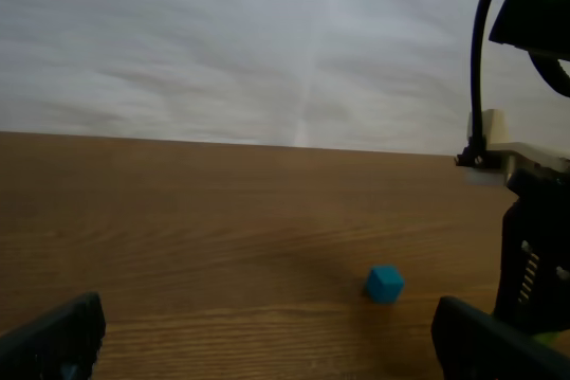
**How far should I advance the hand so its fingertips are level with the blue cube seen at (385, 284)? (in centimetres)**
Around 20.5 cm to go.

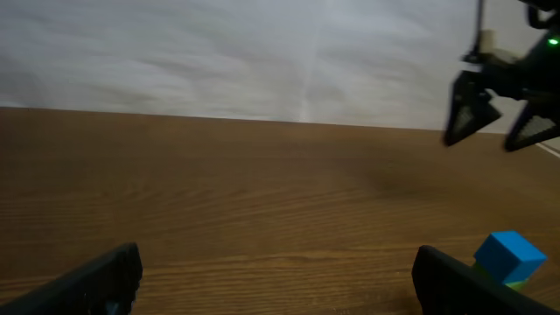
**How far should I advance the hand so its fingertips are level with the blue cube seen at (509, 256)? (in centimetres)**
Around 10.7 cm to go.

